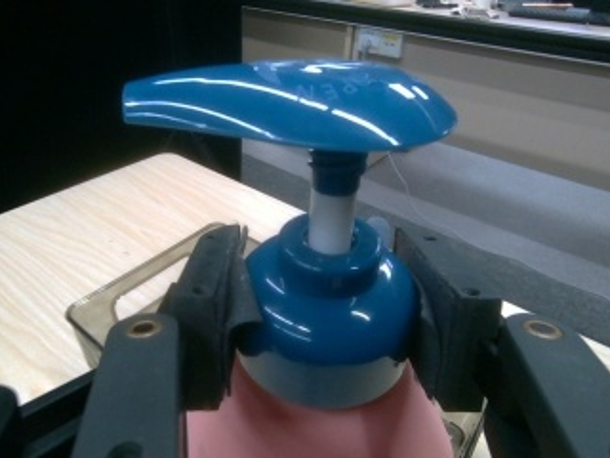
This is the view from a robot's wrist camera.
> Measure how much further back the spot at (454, 180) is relative to the spot at (88, 336).
Around 1.82 m
> Of the spot at (412, 201) and the spot at (338, 397), which lies nearer to the camera?
The spot at (338, 397)
> Is the spot at (563, 254) nearer to the point the photo was taken from than the spot at (488, 203)? Answer yes or no.
Yes
> Find the depth of the spot at (487, 170).
Around 2.20 m
